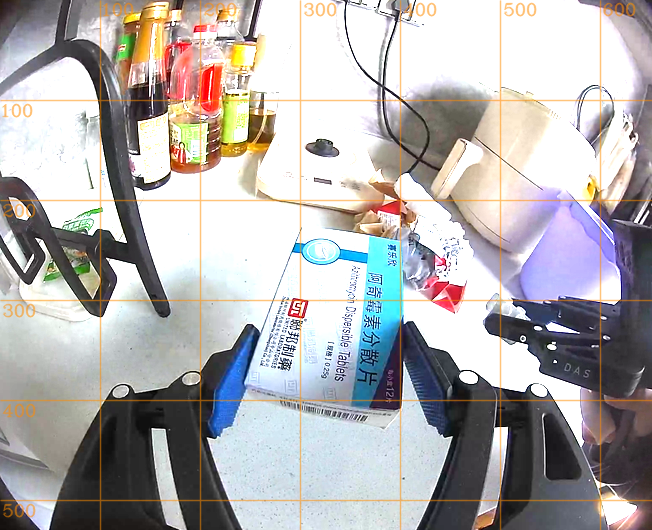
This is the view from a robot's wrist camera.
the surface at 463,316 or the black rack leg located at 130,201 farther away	the surface at 463,316
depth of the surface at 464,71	35 cm
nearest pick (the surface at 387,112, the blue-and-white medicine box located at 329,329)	the blue-and-white medicine box located at 329,329
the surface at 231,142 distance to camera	36 cm
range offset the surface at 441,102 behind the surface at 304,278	28 cm
